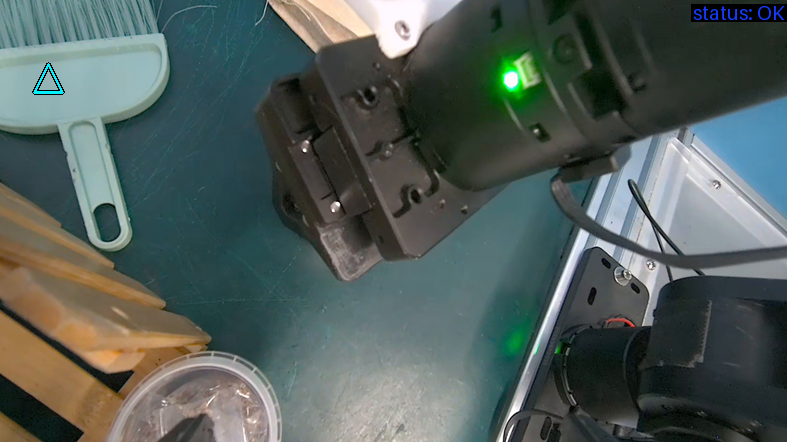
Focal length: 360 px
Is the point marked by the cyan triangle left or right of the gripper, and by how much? 20.9 cm to the left
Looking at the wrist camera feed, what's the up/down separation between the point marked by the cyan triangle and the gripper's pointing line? 5.8 cm up
